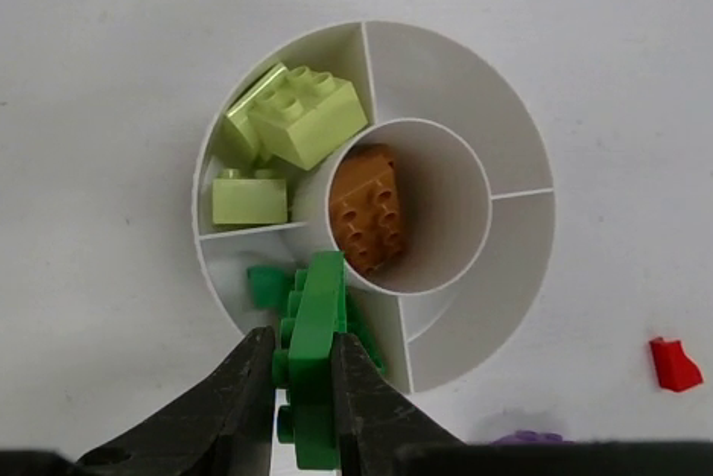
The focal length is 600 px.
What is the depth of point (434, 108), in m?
0.271
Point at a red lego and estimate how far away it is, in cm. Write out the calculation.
Pixel: (677, 373)
Opposite edges: (670, 340), (683, 391)
Span in the image = sqrt((683 - 670)**2 + (391 - 340)**2) = 53 px
True span ~ 3.2 cm
Depth = focal length * true span / span in the image = 600 * 3.2 / 53 = 36.2 cm
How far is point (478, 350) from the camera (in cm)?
25.1
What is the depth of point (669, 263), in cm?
37.2
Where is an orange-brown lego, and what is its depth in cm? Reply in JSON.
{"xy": [362, 203], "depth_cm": 23.6}
